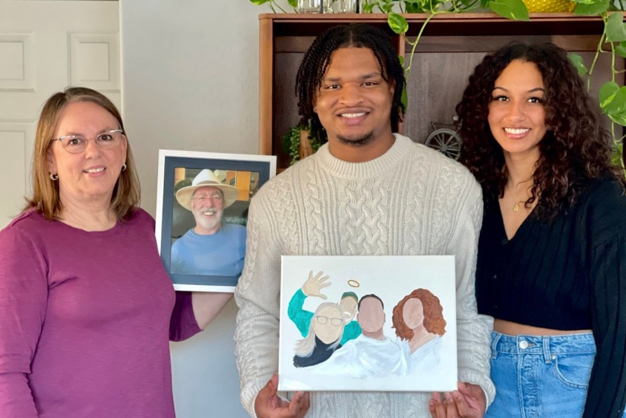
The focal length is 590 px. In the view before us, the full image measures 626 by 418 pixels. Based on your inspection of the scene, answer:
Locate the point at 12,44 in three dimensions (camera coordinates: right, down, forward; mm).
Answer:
(-1364, -748, 2697)

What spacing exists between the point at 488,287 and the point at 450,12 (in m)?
0.92

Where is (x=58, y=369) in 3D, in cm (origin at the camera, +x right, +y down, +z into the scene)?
(-61, 39, 143)

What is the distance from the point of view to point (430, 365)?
1.35m

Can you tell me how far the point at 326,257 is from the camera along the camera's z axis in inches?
54.2

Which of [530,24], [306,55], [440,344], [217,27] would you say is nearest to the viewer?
[440,344]

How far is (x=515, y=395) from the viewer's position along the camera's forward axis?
4.94ft

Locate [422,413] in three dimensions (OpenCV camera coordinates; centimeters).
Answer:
(27, 50, 146)

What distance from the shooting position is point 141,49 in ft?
7.51

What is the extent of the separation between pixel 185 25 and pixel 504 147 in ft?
4.43

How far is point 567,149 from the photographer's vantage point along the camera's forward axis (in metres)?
1.55

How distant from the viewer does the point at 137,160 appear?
233 centimetres

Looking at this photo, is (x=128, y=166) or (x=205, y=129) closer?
(x=128, y=166)

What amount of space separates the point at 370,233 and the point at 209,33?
126cm

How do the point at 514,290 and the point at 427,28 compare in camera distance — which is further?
the point at 427,28

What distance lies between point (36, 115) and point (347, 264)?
2011 mm

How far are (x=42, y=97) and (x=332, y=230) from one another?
6.19ft

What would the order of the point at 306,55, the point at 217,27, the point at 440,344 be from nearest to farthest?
the point at 440,344, the point at 306,55, the point at 217,27

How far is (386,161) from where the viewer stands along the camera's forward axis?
5.02 feet

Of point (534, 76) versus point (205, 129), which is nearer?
point (534, 76)

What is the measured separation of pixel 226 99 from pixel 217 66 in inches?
5.2

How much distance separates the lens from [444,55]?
2.20 metres

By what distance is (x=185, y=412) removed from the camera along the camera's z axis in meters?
2.38
